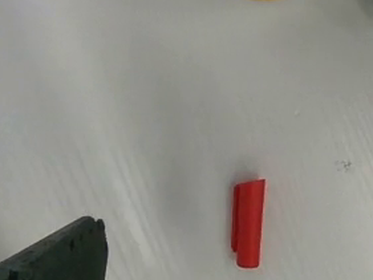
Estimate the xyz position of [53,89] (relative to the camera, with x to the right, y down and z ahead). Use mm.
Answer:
(-59, -23, 276)

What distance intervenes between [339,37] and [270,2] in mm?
37

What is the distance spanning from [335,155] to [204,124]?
6.4 centimetres

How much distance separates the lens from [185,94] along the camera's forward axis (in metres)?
0.27

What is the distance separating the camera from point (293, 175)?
0.27 m

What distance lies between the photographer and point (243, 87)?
27.1 cm

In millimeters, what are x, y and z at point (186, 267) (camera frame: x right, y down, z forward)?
(1, 61, 274)

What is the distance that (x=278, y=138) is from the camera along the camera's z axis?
27.1 cm

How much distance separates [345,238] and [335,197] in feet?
0.07

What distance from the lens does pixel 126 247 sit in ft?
0.90

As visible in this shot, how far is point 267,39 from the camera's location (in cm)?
27.0

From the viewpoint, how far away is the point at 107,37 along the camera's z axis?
27.4 cm

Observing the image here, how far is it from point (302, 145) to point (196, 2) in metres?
0.08

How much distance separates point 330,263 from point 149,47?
134 millimetres

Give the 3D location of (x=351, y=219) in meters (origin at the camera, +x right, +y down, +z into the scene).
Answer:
(0.080, 0.039, 0.269)

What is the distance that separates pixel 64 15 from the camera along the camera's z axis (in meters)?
0.28

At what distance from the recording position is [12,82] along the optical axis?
277 mm
